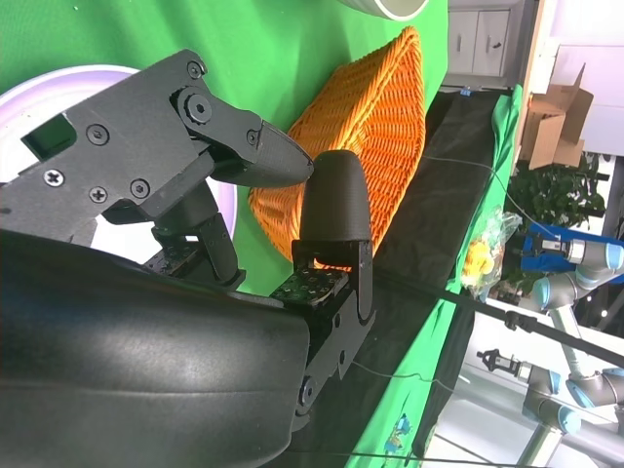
Estimate the camera's range to the spot at pixel column 382, row 274. Use cm.
Answer:
approx. 100.3 centimetres
What is the distance between the camera and the spot at pixel column 485, row 177? Use cm.
Answer:
approx. 112.7 centimetres
what is distance of the spot at pixel column 440, row 267 to the camera
Use cm.
Answer:
approx. 99.6 centimetres
Looking at this photo, is the spot at pixel column 163, row 123 farther from the camera than the spot at pixel column 15, row 83?
Answer:
no
